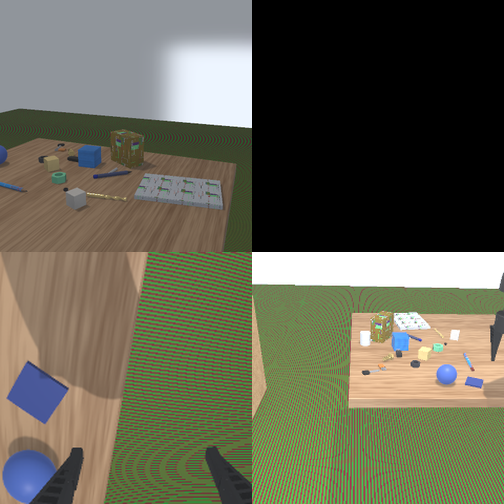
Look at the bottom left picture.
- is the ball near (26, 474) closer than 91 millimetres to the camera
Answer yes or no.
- no
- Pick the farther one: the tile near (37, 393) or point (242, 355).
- That would be point (242, 355).
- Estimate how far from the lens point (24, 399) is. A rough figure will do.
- About 242 millimetres.
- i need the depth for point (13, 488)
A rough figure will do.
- Estimated at 221 millimetres.
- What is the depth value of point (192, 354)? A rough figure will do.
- 1136 millimetres, roughly.
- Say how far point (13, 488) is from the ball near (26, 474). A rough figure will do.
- The distance is about 21 millimetres.
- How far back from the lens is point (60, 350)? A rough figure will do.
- Roughly 230 millimetres from the viewpoint.
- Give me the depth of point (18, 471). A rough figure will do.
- Close to 223 millimetres.
